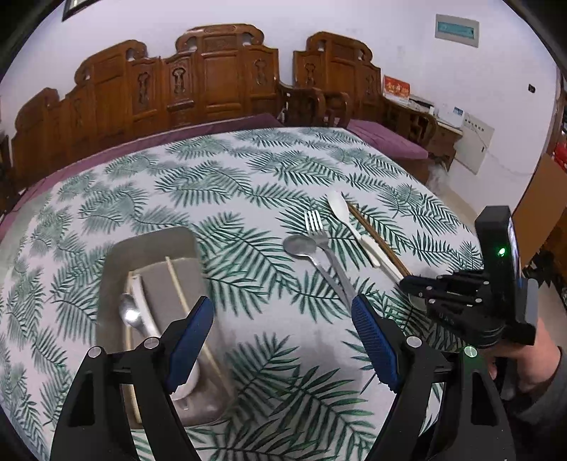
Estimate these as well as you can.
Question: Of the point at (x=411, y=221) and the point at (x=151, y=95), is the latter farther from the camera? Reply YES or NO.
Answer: YES

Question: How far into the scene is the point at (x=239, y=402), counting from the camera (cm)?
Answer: 15.9

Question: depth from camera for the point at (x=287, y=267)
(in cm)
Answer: 27.4

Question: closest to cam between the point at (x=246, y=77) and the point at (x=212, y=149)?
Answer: point at (x=212, y=149)

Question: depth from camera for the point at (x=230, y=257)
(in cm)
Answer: 27.8

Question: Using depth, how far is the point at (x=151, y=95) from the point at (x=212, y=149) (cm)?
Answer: 88.3

